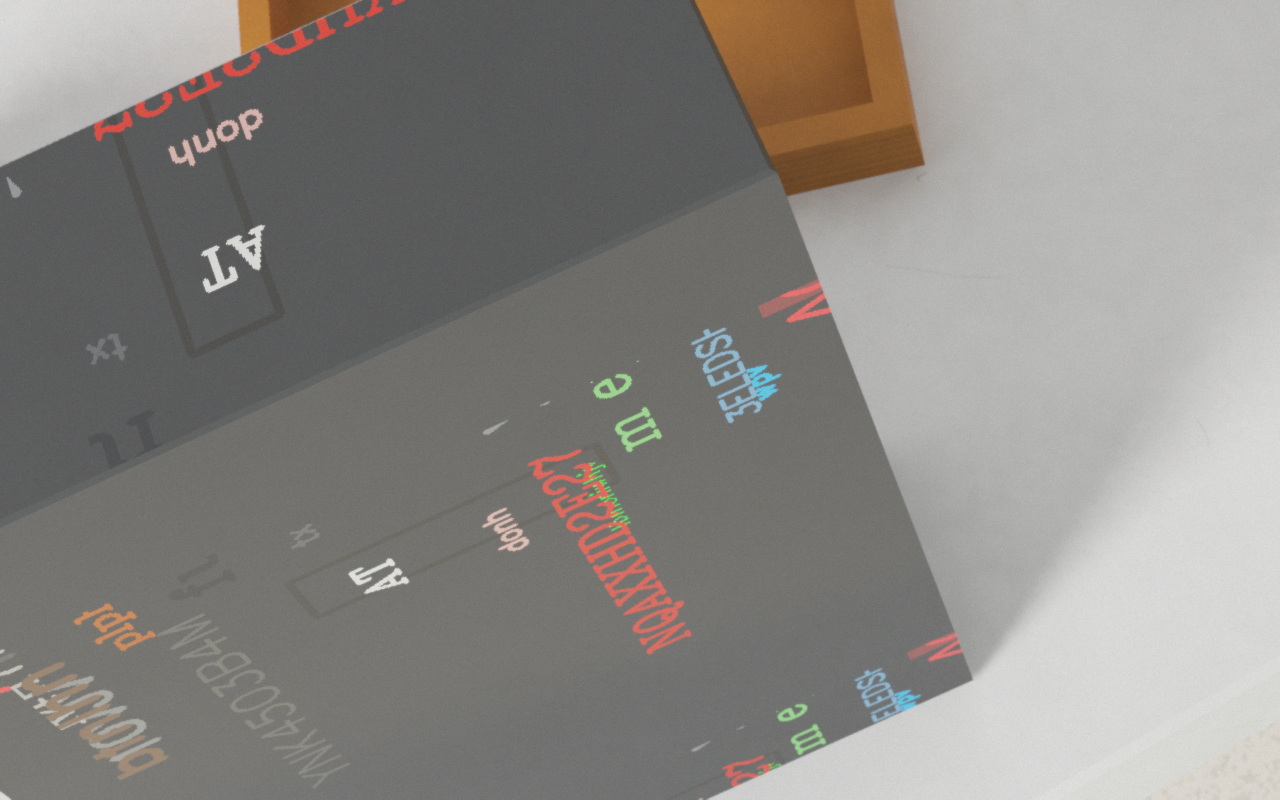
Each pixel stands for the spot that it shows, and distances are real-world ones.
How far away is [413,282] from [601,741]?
15.8 cm

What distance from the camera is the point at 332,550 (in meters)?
0.47

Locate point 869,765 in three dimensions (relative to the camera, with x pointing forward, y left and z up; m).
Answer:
(0.599, -0.046, -0.073)

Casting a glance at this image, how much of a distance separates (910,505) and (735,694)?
0.249ft

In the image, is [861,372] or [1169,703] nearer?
[1169,703]

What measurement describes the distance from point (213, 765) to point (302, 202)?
12.0 cm

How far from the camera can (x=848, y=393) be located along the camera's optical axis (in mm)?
484

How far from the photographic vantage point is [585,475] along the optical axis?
47.6cm

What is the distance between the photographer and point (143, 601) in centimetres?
45.9

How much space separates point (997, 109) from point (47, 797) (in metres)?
0.27

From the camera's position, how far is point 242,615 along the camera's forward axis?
47.4 centimetres

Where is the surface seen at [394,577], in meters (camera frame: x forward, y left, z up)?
(0.481, 0.040, -0.029)

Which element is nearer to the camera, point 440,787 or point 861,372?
point 440,787

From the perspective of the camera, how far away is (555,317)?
434 mm

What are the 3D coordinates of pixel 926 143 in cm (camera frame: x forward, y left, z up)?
(65.9, -6.3, 5.7)

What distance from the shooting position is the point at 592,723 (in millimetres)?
554

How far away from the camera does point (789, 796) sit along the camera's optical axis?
60.0 cm

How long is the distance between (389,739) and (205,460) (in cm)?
11.1

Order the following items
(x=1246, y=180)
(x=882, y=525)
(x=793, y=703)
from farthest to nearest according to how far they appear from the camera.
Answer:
(x=1246, y=180) > (x=793, y=703) > (x=882, y=525)

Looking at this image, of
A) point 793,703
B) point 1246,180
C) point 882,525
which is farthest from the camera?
point 1246,180

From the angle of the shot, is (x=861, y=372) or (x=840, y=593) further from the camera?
(x=861, y=372)

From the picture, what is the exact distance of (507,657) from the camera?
20.43 inches

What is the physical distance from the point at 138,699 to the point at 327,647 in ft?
0.10
